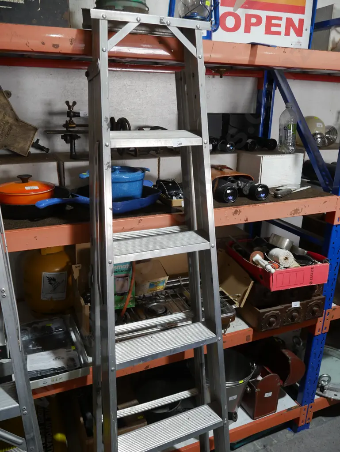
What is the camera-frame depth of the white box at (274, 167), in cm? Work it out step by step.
Edge pixels: (236, 168), (302, 169)
Physical span parallel to the image plane ~ 31.1 cm
Span in the image = sqrt((302 - 236)**2 + (169 - 168)**2) = 66 px
Focal length ~ 370 px
Depth = focal length * physical span / span in the image = 370 * 31.1 / 66 = 174.3 cm
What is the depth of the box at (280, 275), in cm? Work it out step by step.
Edge pixels: (227, 252), (329, 266)
Physical span parallel to the image plane ~ 44.2 cm
Span in the image = sqrt((329 - 227)**2 + (266 - 252)**2) = 103 px
Depth = focal length * physical span / span in the image = 370 * 44.2 / 103 = 158.8 cm
